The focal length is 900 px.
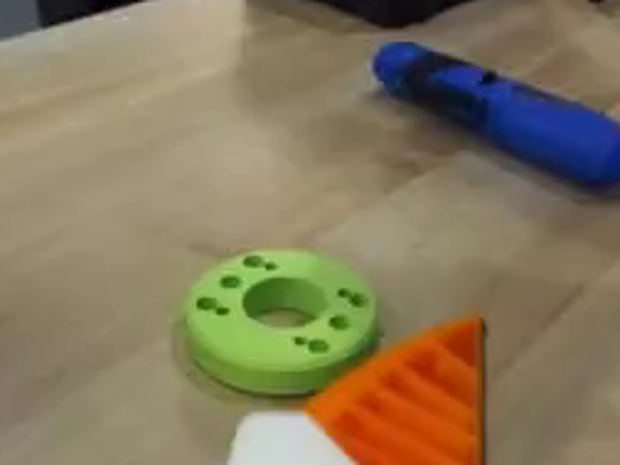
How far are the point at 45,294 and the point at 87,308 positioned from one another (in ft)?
0.075

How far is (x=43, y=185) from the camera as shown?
54.0 cm

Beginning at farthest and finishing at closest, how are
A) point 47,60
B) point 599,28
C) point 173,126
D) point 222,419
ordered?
point 599,28
point 47,60
point 173,126
point 222,419

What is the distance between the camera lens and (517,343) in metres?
0.436

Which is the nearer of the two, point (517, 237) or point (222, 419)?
point (222, 419)

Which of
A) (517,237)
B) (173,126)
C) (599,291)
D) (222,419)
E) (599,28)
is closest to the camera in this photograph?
(222,419)

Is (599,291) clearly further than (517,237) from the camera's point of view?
No

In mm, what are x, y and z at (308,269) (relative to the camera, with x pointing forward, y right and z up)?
(445, 0, -18)

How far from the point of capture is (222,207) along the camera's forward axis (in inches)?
20.84

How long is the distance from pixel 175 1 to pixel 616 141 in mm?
407

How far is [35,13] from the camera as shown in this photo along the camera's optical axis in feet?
5.559

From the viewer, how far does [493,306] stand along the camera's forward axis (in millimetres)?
461

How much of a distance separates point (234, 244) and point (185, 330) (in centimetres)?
7.7

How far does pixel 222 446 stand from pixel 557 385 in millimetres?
157

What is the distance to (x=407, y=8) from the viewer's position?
77.6cm

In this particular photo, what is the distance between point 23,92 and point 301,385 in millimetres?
336

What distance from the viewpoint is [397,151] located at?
59.8 cm

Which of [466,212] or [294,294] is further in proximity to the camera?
[466,212]

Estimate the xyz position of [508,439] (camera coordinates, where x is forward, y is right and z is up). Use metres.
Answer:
(0.381, 0.086, -0.091)

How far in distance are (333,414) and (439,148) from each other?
1.525ft

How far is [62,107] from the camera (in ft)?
2.027

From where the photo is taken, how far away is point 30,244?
49.1 centimetres

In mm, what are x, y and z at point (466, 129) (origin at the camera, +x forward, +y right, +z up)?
(631, 110, 73)
